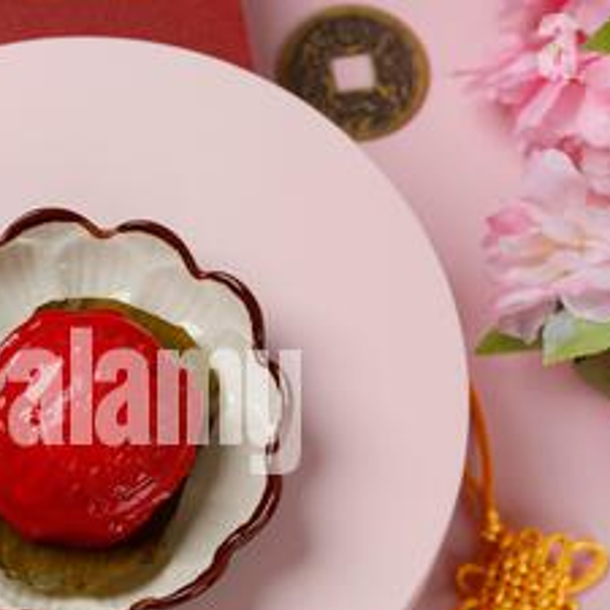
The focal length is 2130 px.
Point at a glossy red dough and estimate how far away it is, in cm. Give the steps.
Position in the image: (79, 427)
Edge pixels: (25, 535), (134, 323)
Span in pixels = √((134 - 25)² + (535 - 323)²) = 238 px
Real span ≈ 5.8 cm
Distance = focal length × real span / span in pixels = 2130 × 5.8 / 238 = 51.9 cm
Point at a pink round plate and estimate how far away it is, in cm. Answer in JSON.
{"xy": [229, 223], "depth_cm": 58.5}
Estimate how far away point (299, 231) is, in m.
0.59
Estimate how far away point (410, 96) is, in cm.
69.8
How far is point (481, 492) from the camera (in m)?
0.65
